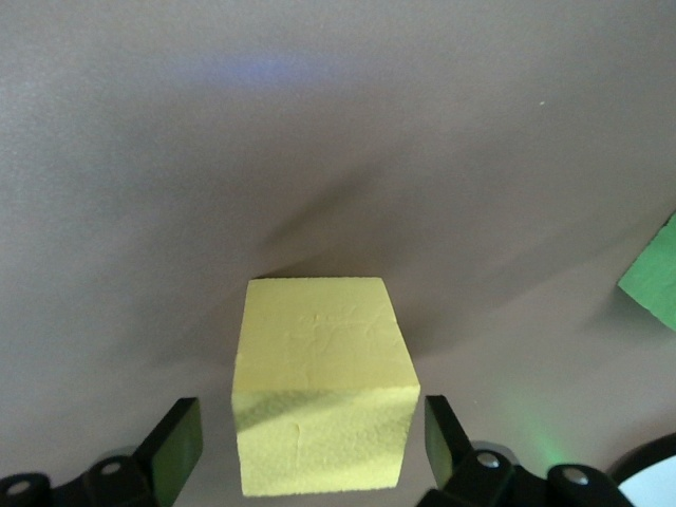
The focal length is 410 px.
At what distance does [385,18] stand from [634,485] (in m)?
0.33

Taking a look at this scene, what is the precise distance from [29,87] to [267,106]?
7.3 centimetres

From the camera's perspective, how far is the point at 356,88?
5.36 inches

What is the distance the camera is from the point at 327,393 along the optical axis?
12.7 cm

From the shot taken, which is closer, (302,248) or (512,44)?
(512,44)

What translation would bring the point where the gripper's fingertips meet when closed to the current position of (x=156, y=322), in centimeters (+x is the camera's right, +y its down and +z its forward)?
(-7.0, -3.0, 1.5)

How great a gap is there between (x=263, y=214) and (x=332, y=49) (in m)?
0.06

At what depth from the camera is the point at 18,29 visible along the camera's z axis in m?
0.12

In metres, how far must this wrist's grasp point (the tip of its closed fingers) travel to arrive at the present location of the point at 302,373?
0.04

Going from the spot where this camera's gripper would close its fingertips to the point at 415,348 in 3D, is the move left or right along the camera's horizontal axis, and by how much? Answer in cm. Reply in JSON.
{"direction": "right", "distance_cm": 4.8}

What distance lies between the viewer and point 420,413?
232mm

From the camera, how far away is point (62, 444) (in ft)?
0.70

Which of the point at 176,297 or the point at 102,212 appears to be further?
the point at 176,297

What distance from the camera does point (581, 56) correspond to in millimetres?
138

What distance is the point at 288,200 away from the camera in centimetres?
15.5

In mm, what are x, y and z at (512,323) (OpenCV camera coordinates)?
(86, 34, 202)

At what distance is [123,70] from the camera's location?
0.413 ft

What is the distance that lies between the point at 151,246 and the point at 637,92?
19.0 cm

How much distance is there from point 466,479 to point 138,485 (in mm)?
78

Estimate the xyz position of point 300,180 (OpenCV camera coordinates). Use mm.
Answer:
(-15, -28, 151)

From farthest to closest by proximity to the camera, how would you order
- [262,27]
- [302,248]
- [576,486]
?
[302,248]
[262,27]
[576,486]

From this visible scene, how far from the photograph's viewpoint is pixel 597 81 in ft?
0.47

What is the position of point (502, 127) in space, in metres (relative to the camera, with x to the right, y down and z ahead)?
(0.059, -0.047, 0.149)

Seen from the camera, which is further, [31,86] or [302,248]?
[302,248]

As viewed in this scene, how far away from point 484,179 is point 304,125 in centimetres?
7.2

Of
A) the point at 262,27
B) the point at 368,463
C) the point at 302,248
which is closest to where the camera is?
the point at 262,27

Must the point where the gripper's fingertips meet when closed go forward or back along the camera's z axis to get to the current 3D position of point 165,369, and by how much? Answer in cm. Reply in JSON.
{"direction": "forward", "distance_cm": 3.0}
